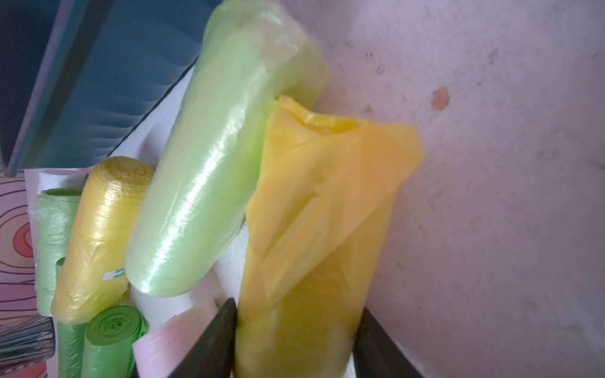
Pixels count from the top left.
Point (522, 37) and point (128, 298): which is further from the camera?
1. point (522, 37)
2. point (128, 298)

2

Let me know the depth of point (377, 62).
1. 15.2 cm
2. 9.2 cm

2

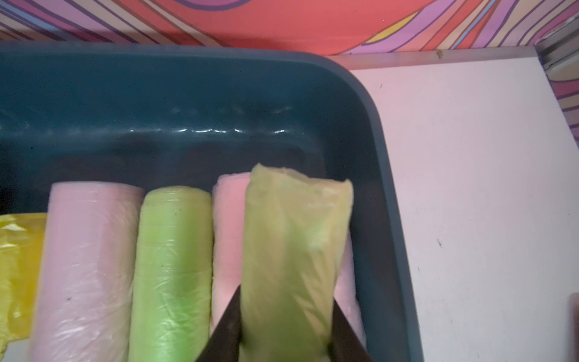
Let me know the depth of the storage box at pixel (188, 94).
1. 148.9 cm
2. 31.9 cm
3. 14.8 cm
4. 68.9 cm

3

